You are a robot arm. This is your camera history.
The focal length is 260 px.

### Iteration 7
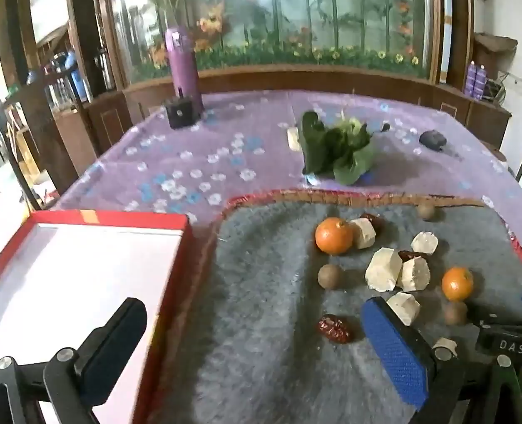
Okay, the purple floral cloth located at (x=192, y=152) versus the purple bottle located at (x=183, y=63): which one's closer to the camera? The purple floral cloth.
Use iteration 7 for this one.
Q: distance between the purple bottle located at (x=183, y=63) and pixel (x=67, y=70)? 1.213 metres.

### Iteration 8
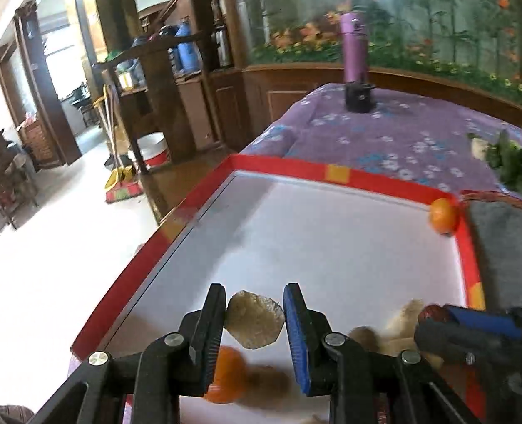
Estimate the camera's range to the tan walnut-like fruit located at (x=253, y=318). 0.109 metres.
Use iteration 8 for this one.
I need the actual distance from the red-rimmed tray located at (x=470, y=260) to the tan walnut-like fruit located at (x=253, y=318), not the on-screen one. 0.180 metres.
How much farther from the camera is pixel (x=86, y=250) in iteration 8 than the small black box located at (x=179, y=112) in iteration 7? 1.024 metres.
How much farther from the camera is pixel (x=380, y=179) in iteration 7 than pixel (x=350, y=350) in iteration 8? 0.203 metres.
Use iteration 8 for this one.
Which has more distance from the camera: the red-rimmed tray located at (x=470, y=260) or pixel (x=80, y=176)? Pixel (x=80, y=176).
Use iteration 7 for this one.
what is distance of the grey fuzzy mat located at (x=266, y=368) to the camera 0.127 metres.
